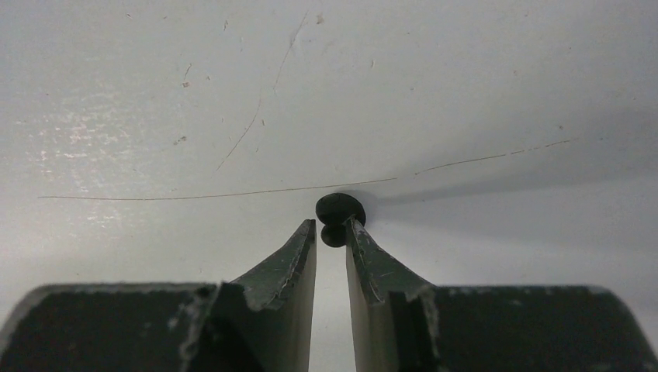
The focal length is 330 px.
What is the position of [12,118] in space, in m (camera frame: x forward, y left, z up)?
(0.161, 0.156, 0.033)

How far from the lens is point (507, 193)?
149 millimetres

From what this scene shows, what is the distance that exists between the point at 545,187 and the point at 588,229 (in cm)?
3.1

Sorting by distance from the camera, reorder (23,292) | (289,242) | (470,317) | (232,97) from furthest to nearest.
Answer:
1. (23,292)
2. (232,97)
3. (289,242)
4. (470,317)

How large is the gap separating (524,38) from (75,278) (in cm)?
26.6

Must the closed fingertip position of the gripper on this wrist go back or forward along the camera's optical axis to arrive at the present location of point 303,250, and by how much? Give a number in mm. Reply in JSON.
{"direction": "back", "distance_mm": 47}

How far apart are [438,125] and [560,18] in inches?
2.21

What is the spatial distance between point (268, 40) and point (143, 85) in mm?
61

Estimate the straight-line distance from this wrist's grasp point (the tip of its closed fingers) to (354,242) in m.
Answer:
0.039

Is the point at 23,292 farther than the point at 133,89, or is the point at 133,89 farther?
the point at 23,292

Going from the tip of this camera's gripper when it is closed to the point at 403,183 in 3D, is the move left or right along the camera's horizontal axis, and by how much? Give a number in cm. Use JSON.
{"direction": "right", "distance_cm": 3.3}

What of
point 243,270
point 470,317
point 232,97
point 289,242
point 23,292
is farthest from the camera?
point 23,292

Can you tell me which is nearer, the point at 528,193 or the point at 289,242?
the point at 289,242

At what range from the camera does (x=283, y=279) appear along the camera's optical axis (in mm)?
80

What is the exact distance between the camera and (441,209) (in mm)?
156

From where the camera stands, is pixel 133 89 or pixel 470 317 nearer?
pixel 470 317

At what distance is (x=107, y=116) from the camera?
15.5 centimetres

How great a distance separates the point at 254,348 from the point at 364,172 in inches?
4.50

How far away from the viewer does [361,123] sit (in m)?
0.143

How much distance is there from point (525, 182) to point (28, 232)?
265 millimetres

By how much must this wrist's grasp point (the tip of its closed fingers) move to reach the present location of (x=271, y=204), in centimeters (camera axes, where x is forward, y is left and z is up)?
(1.5, 2.9, 0.8)

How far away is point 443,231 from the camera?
0.526 feet

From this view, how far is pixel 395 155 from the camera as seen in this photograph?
0.147m

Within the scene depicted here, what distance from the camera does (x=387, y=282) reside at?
7.9 centimetres

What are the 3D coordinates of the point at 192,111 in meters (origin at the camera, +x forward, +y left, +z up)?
(0.149, 0.062, 0.034)

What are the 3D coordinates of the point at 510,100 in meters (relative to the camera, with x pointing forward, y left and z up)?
(0.133, -0.072, 0.035)

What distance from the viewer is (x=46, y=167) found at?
170mm
